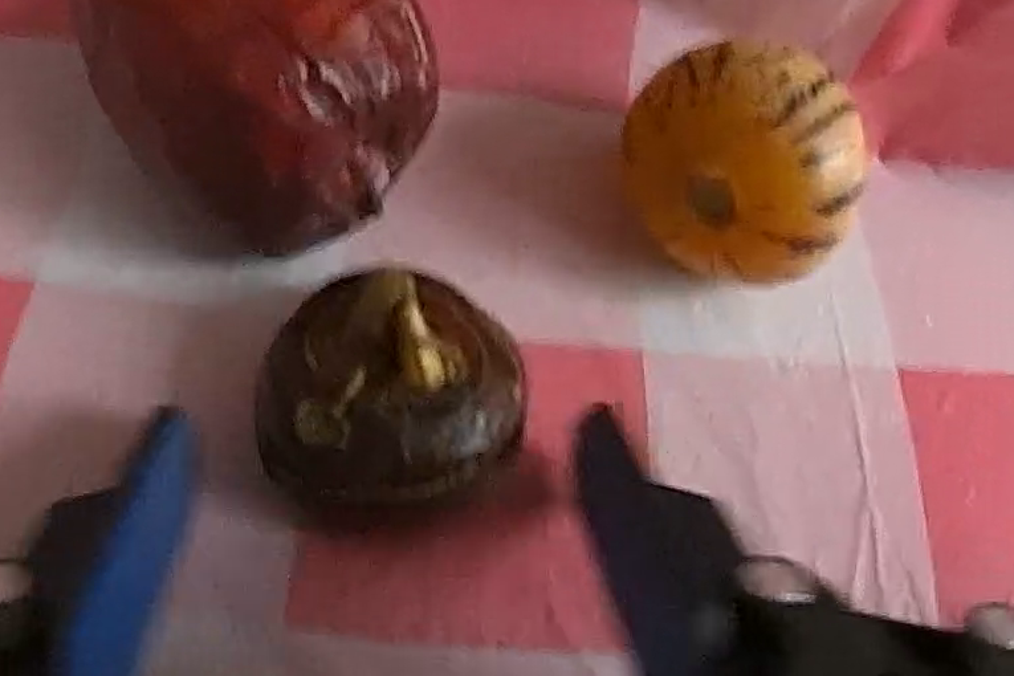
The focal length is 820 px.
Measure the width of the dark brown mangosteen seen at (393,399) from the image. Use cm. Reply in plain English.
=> The width across the dark brown mangosteen seen at (393,399) works out to 3.9 cm.
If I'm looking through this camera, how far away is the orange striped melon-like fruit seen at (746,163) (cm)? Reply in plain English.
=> In this image, the depth of the orange striped melon-like fruit seen at (746,163) is roughly 12.5 cm.
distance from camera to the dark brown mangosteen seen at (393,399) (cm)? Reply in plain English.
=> The dark brown mangosteen seen at (393,399) is at a depth of 10.9 cm.
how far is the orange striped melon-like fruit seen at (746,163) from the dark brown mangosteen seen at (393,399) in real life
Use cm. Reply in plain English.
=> The orange striped melon-like fruit seen at (746,163) lies at a distance from the dark brown mangosteen seen at (393,399) of about 6.9 cm.
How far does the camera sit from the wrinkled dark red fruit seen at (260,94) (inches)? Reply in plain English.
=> In this image, the depth of the wrinkled dark red fruit seen at (260,94) is roughly 4.7 in.
